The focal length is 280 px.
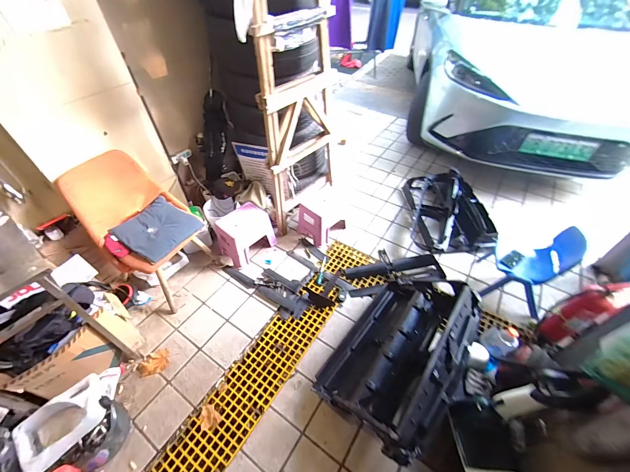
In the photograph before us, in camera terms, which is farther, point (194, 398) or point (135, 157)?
point (135, 157)

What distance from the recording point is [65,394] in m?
1.244

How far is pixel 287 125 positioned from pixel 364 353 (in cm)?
141.0

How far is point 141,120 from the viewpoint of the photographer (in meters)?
1.684

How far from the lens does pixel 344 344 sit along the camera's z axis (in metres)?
1.571

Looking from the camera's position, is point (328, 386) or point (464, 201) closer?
point (328, 386)

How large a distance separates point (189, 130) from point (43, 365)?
1.633 metres

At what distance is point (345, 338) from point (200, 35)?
2.144 metres

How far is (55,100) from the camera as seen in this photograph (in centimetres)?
133.0

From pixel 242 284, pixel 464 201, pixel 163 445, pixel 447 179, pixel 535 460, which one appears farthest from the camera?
pixel 447 179

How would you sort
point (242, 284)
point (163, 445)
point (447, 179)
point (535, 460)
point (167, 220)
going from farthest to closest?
1. point (447, 179)
2. point (242, 284)
3. point (167, 220)
4. point (163, 445)
5. point (535, 460)

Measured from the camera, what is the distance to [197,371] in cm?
152.6

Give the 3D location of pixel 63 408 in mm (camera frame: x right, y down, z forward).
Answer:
(-1141, 783, 1267)

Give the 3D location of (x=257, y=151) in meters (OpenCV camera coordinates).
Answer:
(-0.416, -0.611, 2.019)

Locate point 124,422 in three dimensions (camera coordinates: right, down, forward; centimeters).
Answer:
(-86.9, 85.1, 127.5)

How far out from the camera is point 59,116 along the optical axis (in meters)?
1.365

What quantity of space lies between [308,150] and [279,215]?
1.670 ft

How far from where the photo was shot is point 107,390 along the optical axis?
57.62 inches

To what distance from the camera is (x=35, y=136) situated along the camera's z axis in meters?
1.319

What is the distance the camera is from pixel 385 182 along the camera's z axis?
2.805 meters

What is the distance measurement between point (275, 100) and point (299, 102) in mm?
195

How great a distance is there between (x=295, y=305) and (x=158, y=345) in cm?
83.0

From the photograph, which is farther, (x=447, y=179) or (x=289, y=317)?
(x=447, y=179)
